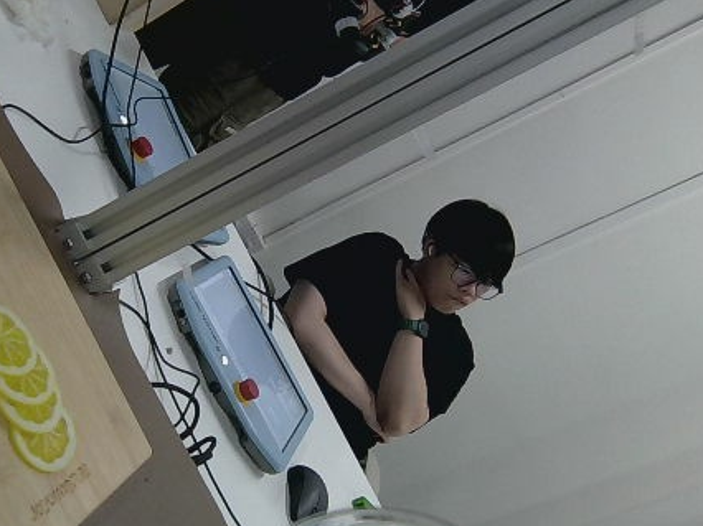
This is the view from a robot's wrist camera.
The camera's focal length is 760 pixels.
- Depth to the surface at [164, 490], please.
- 62.8 cm
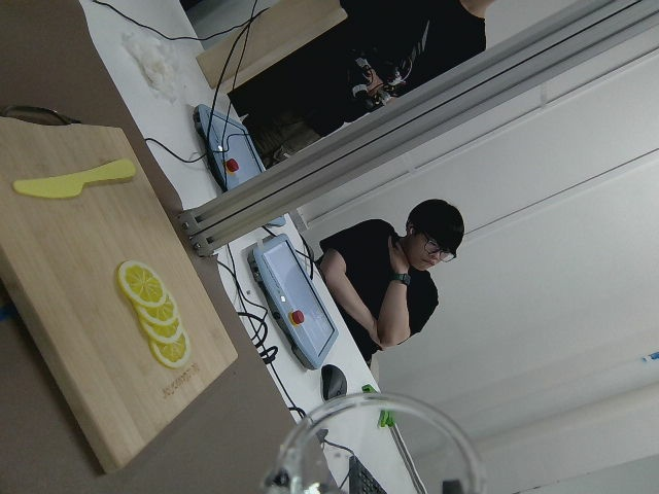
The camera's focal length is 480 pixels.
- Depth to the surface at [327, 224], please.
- 261.5 cm
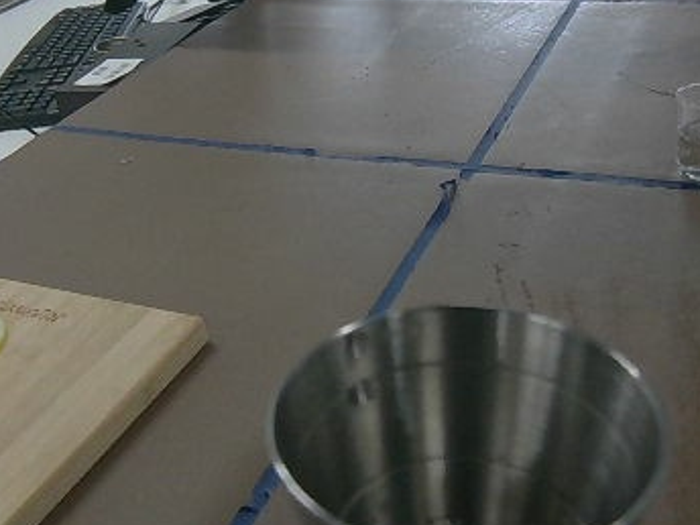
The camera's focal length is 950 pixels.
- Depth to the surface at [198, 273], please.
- 62.5 cm
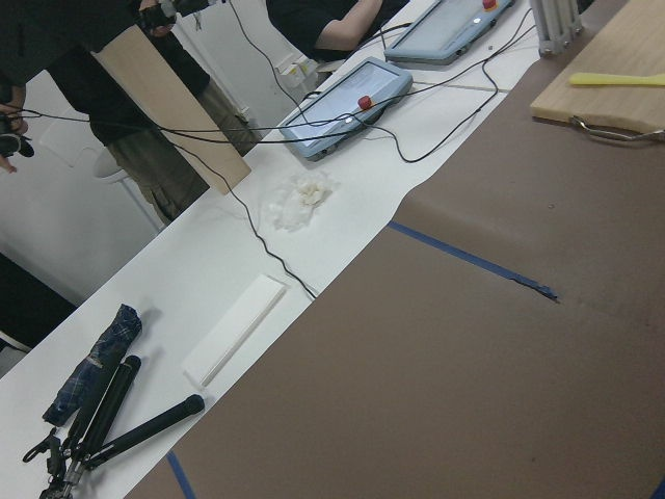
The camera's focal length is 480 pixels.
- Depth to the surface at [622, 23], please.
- 66.6 cm
